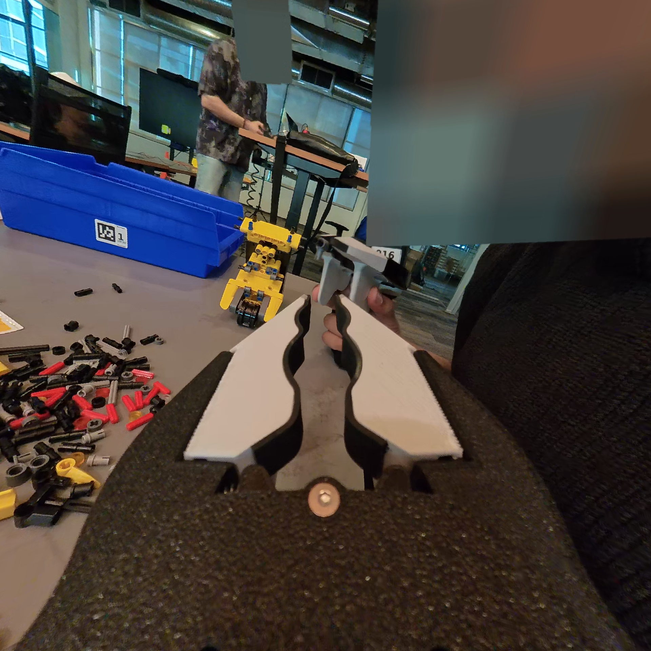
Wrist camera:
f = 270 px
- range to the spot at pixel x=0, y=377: 17.9 cm
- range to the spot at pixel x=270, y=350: 9.5 cm
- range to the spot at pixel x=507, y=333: 21.6 cm
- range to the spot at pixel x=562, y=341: 17.3 cm
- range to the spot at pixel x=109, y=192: 35.6 cm
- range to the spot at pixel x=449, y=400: 7.7 cm
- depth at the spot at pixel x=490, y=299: 25.9 cm
